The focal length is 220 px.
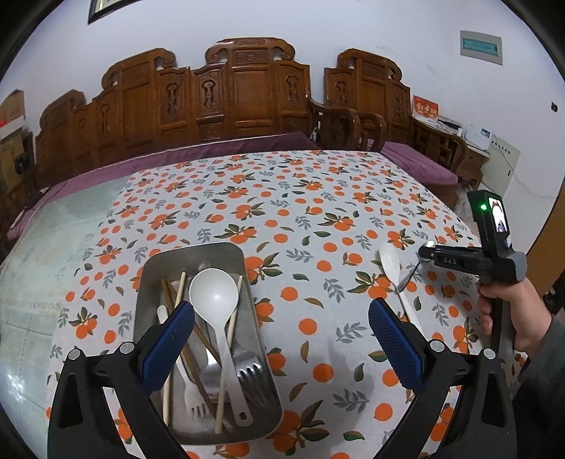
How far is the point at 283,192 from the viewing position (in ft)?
1.46

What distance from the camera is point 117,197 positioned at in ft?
1.44

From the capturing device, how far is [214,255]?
0.26m

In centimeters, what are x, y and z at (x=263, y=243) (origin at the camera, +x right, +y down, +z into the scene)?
(-2.8, 0.5, 32.8)

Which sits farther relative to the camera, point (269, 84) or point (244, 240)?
point (269, 84)

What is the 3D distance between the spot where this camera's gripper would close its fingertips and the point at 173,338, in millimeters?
69

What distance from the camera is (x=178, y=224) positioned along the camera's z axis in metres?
0.36

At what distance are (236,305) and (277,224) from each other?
0.17 metres

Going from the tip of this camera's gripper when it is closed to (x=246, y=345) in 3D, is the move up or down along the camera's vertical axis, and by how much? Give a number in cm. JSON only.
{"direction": "down", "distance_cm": 7.6}

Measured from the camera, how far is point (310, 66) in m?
1.02

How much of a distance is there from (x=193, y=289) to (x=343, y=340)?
0.18m

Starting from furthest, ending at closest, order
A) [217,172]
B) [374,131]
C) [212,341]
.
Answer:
[374,131] → [217,172] → [212,341]

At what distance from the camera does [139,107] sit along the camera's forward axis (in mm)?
900

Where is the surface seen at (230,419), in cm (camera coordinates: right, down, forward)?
(-4.9, 16.8, 14.8)

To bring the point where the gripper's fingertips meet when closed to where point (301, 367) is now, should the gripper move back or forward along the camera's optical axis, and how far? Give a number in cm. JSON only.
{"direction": "forward", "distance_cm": 6.4}

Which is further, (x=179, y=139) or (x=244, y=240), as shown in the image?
(x=179, y=139)

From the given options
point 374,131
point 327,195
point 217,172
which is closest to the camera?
point 327,195

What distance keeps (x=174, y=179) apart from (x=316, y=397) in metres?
0.55

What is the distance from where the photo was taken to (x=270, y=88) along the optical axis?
103.7cm

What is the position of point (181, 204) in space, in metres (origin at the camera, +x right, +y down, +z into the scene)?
(-0.205, -0.072, 0.407)

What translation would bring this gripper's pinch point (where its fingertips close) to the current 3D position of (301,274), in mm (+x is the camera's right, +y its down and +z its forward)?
(25, 11, 156)

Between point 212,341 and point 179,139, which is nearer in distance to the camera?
point 212,341

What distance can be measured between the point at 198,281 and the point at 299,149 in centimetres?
91.3

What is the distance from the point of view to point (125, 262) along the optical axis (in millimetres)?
284

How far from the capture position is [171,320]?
88 mm

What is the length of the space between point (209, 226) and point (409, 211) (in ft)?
1.35

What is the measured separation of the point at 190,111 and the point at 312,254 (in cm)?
116.8
